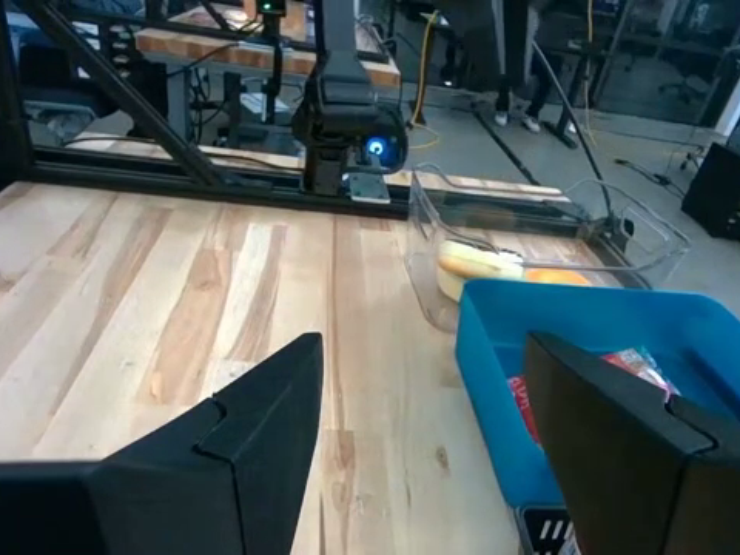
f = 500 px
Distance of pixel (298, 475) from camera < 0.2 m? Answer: yes
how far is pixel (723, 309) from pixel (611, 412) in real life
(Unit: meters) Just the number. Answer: 0.468
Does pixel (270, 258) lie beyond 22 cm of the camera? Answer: yes
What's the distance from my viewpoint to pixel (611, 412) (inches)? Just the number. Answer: 2.9
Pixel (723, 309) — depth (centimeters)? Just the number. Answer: 44.2
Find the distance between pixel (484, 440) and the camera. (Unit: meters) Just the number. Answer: 0.363
